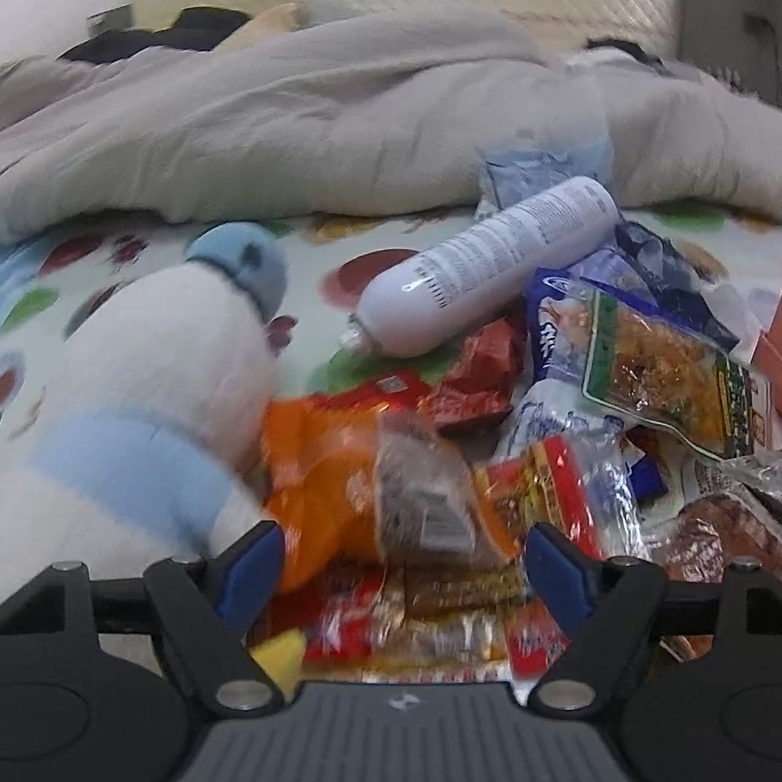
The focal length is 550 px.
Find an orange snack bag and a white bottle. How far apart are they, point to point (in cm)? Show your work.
Orange snack bag: at (369, 485), depth ≈ 21.5 cm
White bottle: at (450, 288), depth ≈ 33.6 cm
Offset across the image ≈ 11.2 cm
Depth offset = 33.6 − 21.5 = 12.1 cm
Total distance = √(offset across the image² + depth offset²) = √(11.2² + 12.1²) = 16.5 cm
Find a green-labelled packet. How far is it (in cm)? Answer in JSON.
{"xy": [656, 373], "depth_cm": 28.1}
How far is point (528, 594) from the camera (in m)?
0.221
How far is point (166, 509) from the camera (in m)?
0.170
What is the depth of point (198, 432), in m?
0.204
